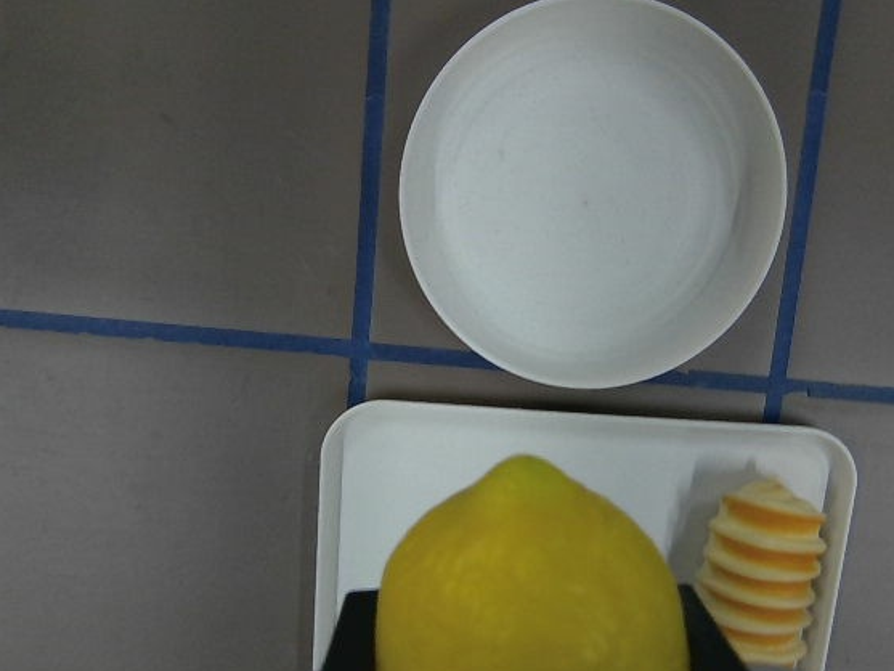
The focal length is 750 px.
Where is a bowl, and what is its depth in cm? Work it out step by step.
Location: (593, 182)
Edge pixels: (400, 190), (785, 190)
Apparent size = 785 − 400 = 385 px
Physical size ≈ 19.7 cm
Distance = focal length × physical size ÷ apparent size = 750 × 19.7 ÷ 385 = 38.4 cm
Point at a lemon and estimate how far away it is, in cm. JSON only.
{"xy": [532, 615], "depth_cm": 11.9}
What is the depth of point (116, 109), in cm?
39.3
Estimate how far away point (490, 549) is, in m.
0.13
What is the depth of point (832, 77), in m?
0.40
